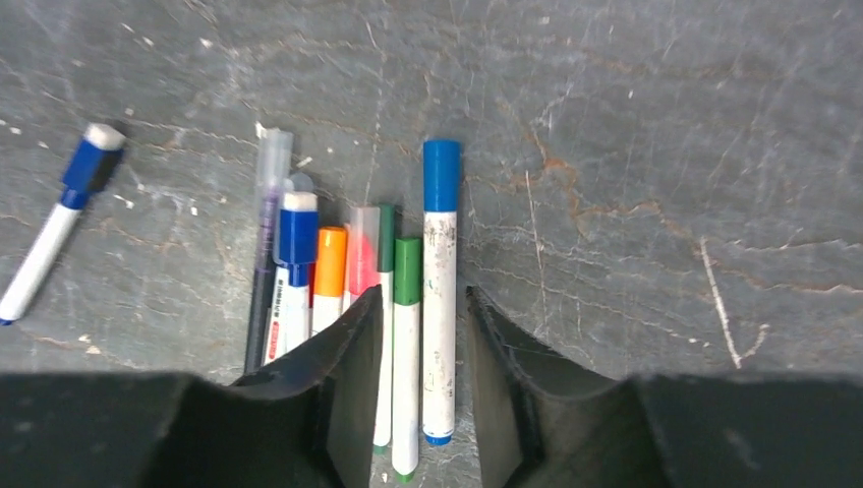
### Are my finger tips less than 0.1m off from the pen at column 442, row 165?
Yep.

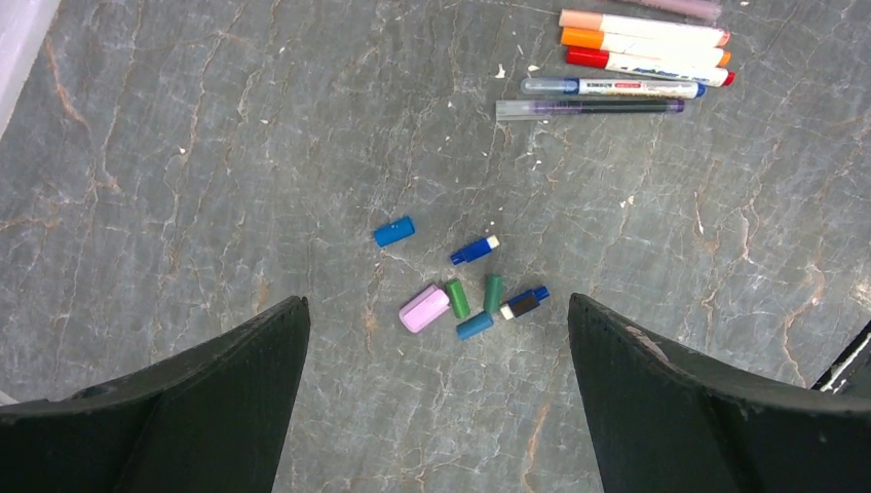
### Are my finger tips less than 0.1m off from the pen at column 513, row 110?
Nope.

